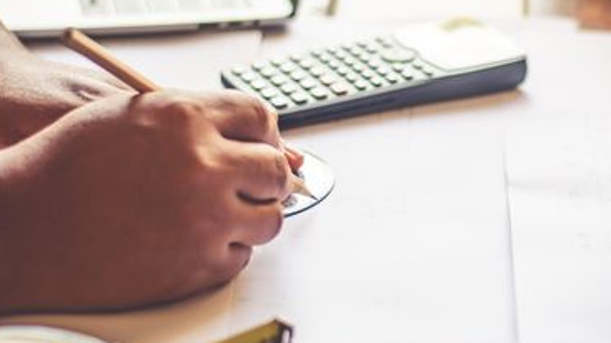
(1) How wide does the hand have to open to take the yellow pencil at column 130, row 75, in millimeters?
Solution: I'd estimate 7 millimeters.
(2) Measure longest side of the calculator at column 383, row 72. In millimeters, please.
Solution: Approximately 159 millimeters.
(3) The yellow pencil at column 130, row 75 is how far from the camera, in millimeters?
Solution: Roughly 975 millimeters from the viewpoint.
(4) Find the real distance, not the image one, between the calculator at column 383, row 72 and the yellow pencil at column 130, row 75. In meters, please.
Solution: About 0.178 meters.
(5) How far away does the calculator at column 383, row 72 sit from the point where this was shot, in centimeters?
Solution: Maybe 111.5 centimeters.
